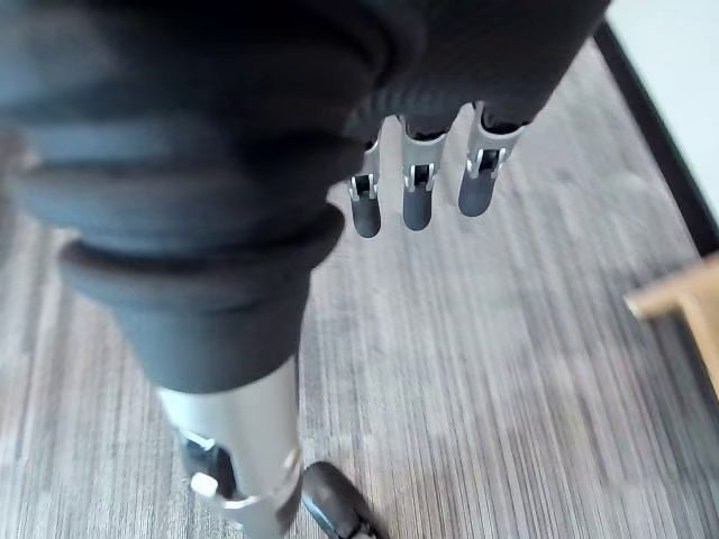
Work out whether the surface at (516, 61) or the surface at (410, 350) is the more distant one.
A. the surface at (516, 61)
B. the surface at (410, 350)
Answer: B.
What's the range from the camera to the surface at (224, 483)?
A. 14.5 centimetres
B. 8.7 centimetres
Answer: B.
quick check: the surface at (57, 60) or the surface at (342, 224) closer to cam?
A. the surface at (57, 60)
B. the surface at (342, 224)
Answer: A.
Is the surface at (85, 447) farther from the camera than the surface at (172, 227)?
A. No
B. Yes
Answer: B.
